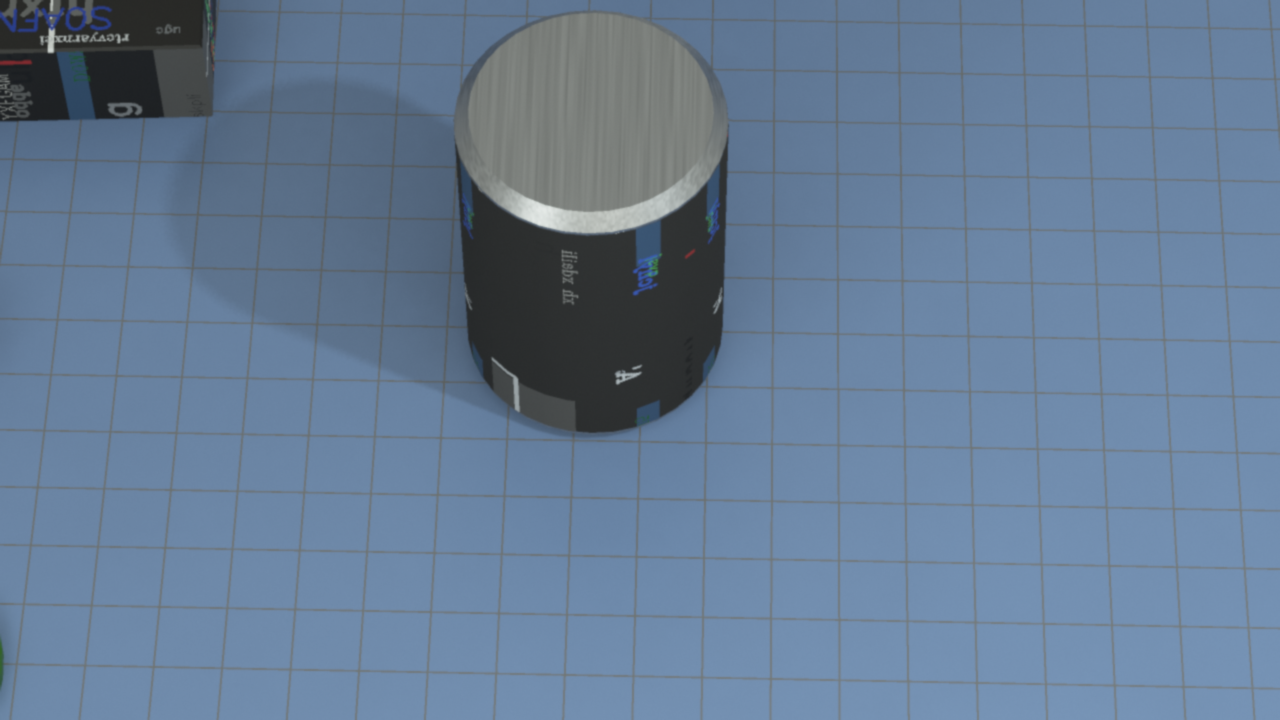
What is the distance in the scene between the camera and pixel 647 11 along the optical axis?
4.113 ft

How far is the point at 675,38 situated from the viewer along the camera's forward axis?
111.2cm

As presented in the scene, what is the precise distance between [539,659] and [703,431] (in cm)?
8.7

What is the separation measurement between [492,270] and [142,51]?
152mm

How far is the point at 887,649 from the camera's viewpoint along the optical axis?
1134 mm

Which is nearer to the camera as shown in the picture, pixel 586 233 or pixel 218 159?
pixel 586 233

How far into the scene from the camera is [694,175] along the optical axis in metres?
1.088

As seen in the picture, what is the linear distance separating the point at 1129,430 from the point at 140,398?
11.20 inches

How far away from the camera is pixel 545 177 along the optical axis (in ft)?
3.563

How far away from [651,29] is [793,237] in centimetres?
11.8

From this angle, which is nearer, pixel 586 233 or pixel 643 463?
pixel 586 233

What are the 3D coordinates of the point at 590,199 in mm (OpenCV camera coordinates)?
(-13, -42, 1082)

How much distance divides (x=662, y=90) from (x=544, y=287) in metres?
0.062

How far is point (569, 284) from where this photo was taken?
110.3cm

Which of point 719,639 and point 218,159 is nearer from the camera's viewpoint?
point 719,639

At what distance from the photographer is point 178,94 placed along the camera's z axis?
122.2 cm

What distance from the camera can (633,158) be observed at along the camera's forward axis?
3.574ft

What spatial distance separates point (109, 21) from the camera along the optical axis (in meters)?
1.207

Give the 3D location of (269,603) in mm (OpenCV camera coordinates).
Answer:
(-104, 68, 1142)

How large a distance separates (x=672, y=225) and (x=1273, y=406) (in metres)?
0.200

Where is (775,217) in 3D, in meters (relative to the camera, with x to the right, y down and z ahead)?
(0.040, -0.042, 1.213)
